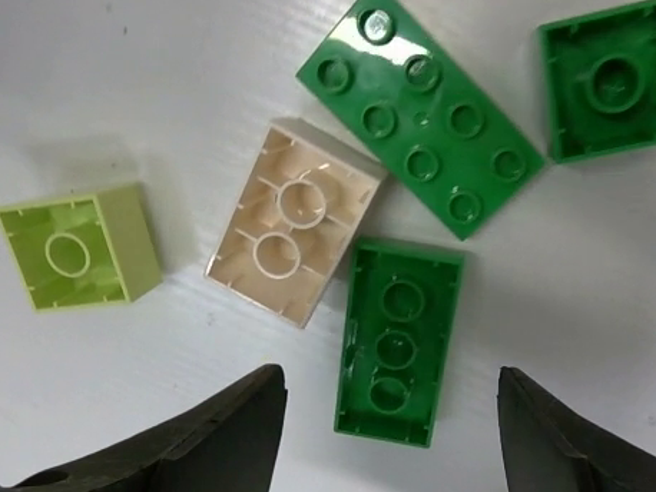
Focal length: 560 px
### A person stands across from the camera looking straight at it. To that person, is the curved green lego at (387,79) on the left or right side of the yellow-green lego at (80,248)?
left

### If a vertical crop line were drawn between the yellow-green lego at (80,248) and the curved green lego at (387,79), which side, left or right, should you keep to retain the yellow-green lego at (80,248)?
left

